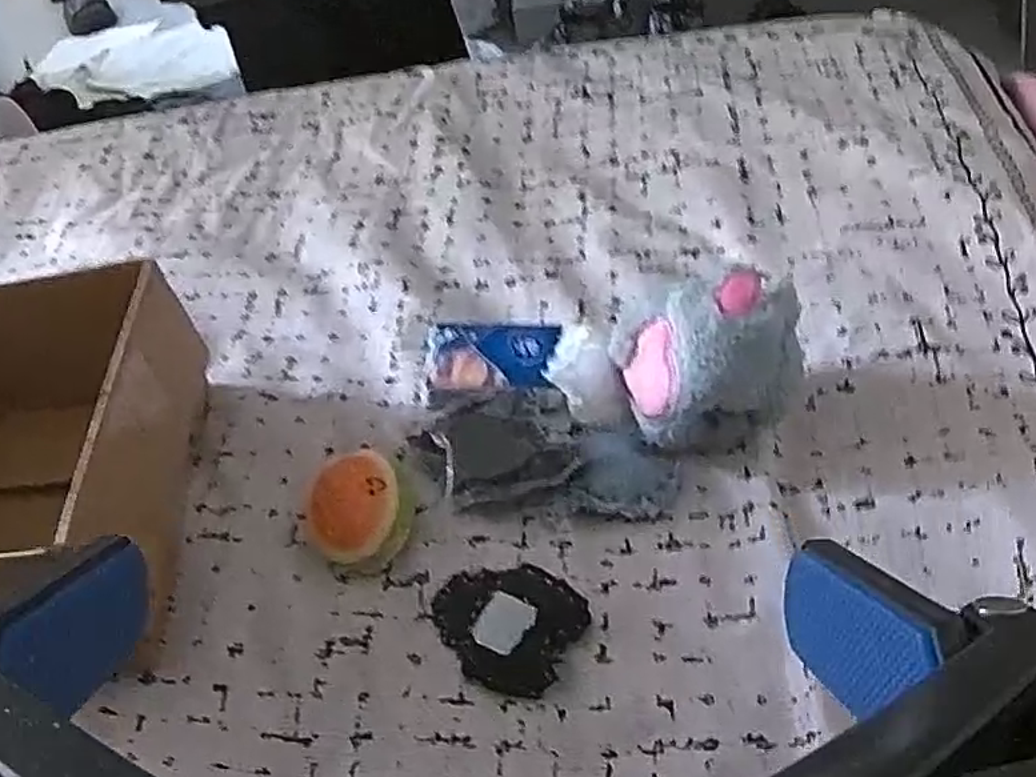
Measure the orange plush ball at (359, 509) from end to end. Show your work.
True size ≈ 5.6 cm
Endpoints: (322, 558), (396, 462)
Size in pixels = √((396 − 322)² + (558 − 462)²) = 121 px
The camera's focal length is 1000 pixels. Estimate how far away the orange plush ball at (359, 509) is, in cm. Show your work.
Distance = focal length × true size ÷ size in pixels = 1000 × 5.6 ÷ 121 = 46.3 cm
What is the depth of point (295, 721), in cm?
39.9
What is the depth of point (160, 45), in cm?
203.5
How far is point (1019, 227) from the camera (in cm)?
51.3
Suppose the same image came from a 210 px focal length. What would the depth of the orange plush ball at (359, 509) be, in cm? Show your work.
Distance = focal length × true size ÷ size in pixels = 210 × 5.6 ÷ 121 = 9.7 cm
